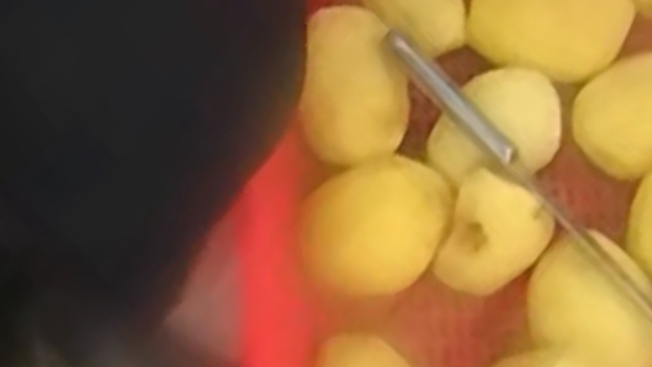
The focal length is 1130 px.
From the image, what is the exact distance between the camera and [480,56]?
2.108ft

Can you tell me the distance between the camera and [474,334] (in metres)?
0.64

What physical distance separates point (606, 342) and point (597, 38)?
162mm

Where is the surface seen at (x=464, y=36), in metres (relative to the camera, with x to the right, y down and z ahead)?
(0.076, -0.081, 0.631)

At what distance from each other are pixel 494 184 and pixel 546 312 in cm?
7.6

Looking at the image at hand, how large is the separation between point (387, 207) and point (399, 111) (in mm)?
54

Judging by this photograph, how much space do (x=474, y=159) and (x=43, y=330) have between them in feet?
0.85

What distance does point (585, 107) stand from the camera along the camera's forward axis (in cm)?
62.0

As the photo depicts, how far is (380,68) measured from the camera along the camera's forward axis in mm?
622

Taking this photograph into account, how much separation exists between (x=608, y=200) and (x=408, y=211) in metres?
0.12

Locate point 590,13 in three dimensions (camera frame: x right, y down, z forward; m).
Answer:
(0.141, -0.090, 0.609)

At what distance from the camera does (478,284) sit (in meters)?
0.61

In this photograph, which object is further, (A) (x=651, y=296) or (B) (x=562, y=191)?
(B) (x=562, y=191)

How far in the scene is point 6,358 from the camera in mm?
633

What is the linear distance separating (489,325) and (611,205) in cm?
9.9

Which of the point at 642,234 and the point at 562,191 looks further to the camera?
the point at 562,191

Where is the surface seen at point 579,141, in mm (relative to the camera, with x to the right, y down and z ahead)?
(141, -23, 633)

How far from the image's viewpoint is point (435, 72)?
61.7 cm

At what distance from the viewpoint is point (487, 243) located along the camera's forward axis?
1.971 ft

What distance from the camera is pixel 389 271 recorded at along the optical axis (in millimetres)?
620
